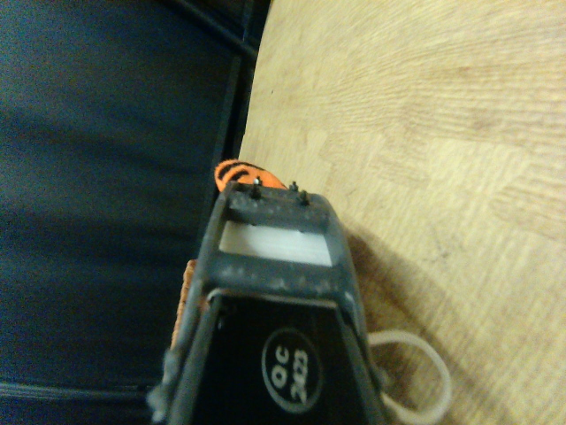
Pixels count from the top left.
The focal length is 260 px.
farther one between pixel (379,326) and pixel (560,265) ... pixel (379,326)
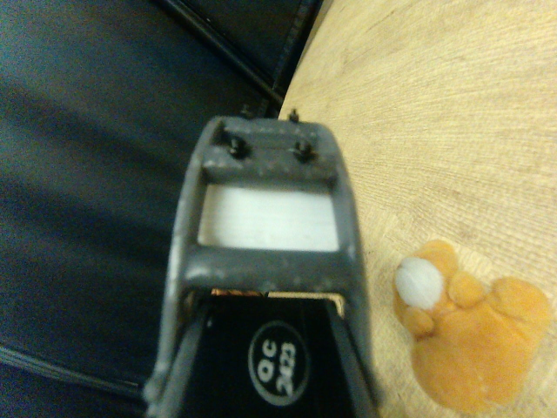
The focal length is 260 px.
farther one between pixel (504,349) and pixel (437,306) ... pixel (437,306)
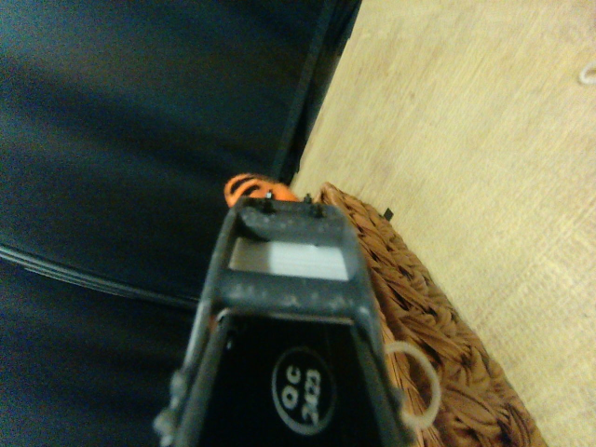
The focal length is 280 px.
farther one between pixel (589,146) and pixel (399,218) ... pixel (399,218)
